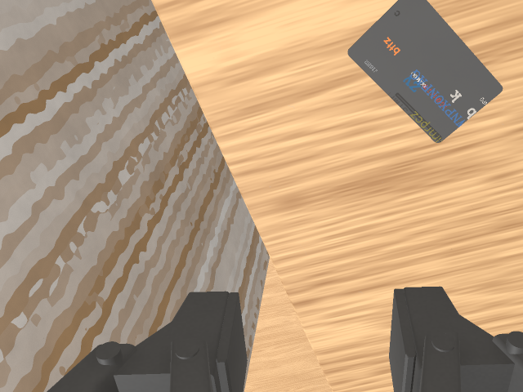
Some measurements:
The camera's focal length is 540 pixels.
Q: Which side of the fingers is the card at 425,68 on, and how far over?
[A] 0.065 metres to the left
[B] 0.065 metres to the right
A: B
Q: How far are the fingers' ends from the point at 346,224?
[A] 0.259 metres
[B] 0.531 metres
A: A
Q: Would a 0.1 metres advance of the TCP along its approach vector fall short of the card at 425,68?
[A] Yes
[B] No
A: A
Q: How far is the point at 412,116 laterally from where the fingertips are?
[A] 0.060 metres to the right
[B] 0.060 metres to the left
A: A
